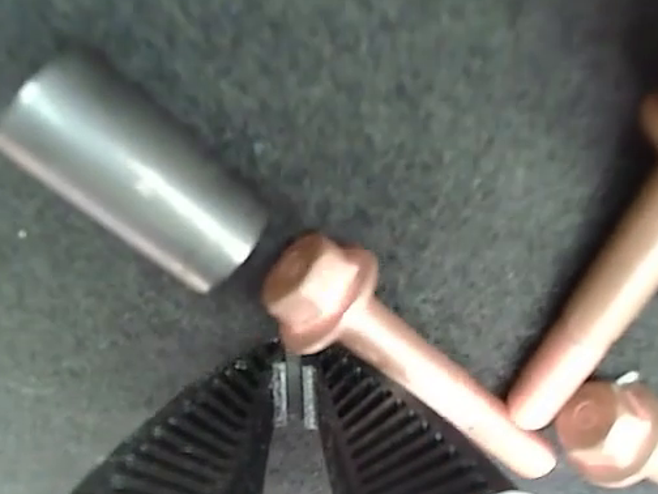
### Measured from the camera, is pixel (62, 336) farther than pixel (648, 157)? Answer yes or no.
yes

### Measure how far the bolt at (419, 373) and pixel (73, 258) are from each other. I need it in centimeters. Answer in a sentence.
It's about 6.9 cm.

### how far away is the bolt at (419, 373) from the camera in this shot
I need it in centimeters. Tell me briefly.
Estimated at 11.6 cm.

